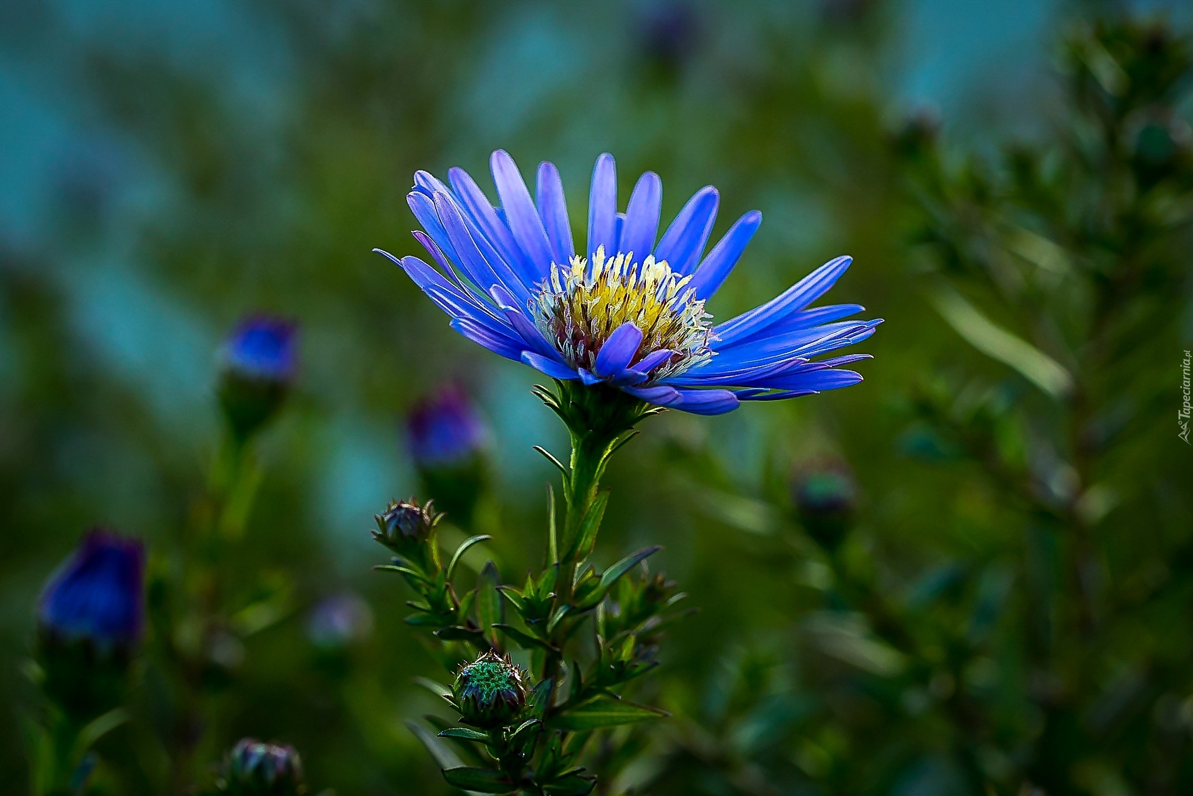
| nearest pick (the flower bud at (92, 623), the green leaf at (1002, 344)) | The flower bud. |
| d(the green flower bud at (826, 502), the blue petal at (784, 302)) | 3 centimetres. |
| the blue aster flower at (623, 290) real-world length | 3 centimetres. |
